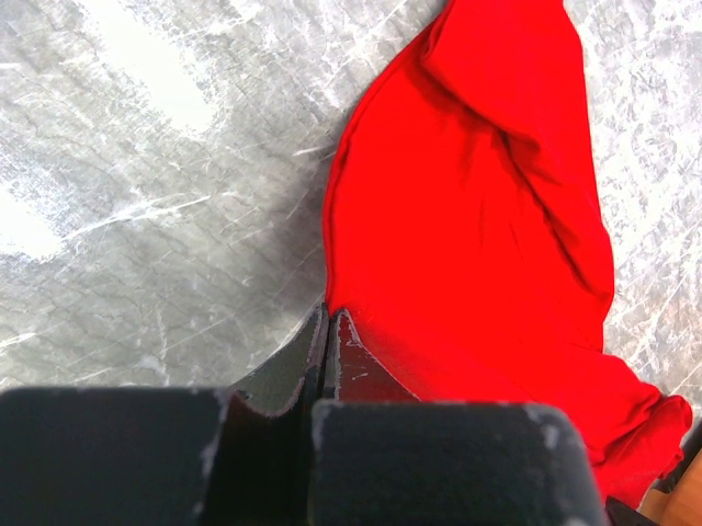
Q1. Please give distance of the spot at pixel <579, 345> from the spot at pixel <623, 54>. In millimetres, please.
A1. 226

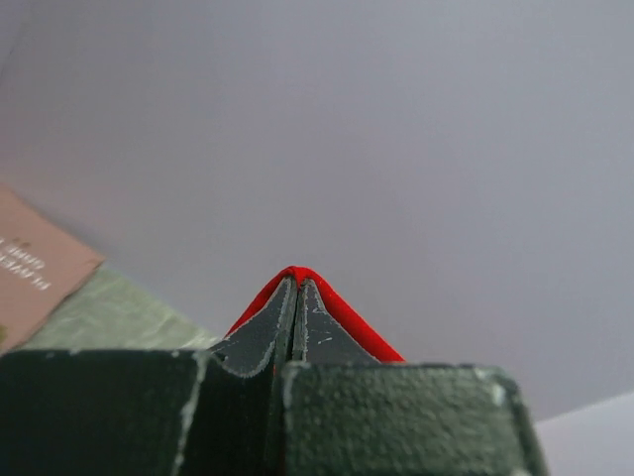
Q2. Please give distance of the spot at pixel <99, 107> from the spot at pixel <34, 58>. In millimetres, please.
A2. 93

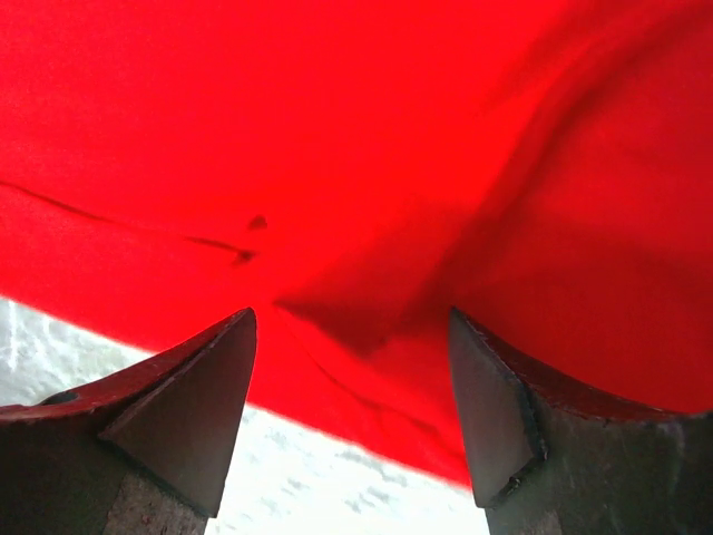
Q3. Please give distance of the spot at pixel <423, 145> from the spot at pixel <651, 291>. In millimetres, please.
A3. 81

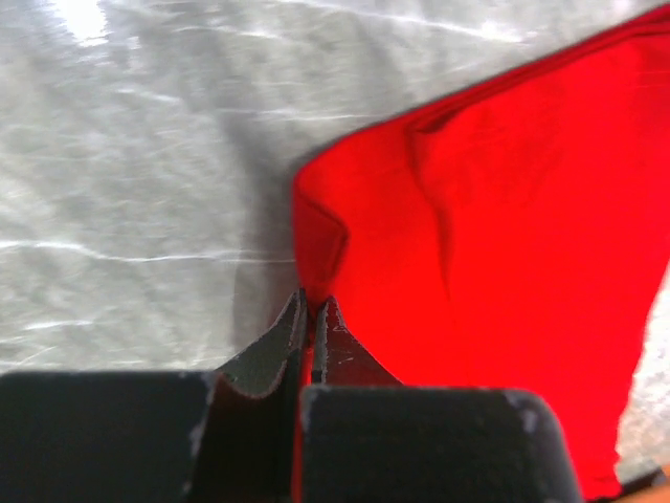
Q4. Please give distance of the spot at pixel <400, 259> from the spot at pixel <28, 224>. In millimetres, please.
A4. 160

